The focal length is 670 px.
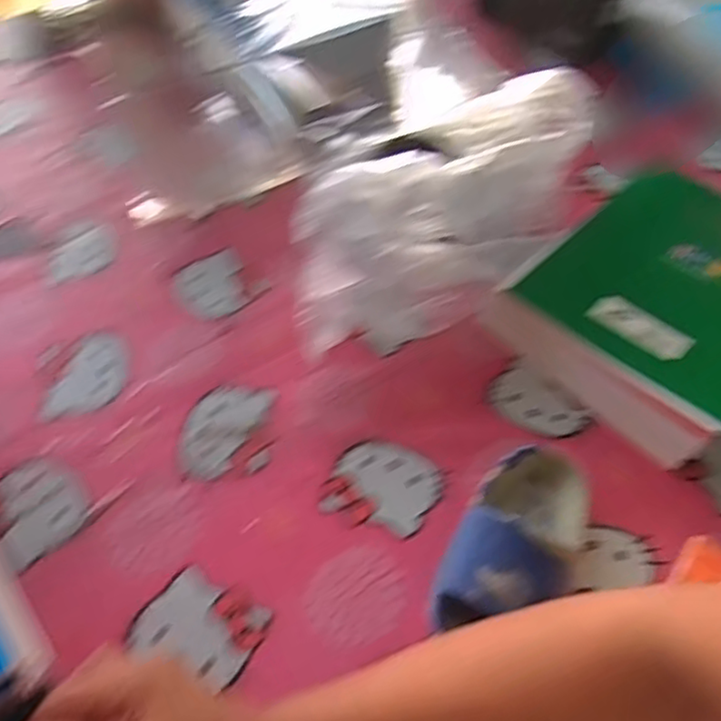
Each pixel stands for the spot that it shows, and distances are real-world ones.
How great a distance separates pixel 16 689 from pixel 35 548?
15.6 centimetres

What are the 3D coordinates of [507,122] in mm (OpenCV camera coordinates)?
(141, -229, 643)

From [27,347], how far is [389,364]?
1.040ft

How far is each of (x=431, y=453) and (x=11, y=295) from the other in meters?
0.415

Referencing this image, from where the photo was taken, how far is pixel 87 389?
55.4 cm

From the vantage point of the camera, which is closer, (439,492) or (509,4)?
(439,492)

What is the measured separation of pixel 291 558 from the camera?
1.549 feet

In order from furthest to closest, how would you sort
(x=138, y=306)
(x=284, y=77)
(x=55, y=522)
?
(x=284, y=77), (x=138, y=306), (x=55, y=522)

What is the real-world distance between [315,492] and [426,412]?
0.363ft

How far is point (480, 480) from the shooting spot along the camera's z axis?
492mm

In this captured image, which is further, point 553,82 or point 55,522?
point 553,82

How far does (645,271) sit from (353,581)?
0.499 meters

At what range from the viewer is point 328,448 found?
1.729 feet

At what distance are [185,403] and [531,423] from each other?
282 mm

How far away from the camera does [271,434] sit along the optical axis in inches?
21.04

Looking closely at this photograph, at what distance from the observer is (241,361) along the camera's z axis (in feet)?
1.868

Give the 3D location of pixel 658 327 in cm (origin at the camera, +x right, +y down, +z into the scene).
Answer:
(23.8, -2.6, 53.4)

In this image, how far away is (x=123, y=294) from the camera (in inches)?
24.60

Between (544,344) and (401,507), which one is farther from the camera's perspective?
(544,344)

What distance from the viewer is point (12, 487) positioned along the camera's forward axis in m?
0.501

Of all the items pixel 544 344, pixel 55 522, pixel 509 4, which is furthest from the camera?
pixel 509 4

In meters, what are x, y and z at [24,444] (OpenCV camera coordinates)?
(-0.264, 0.066, 0.526)

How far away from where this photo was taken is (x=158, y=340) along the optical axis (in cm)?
58.9
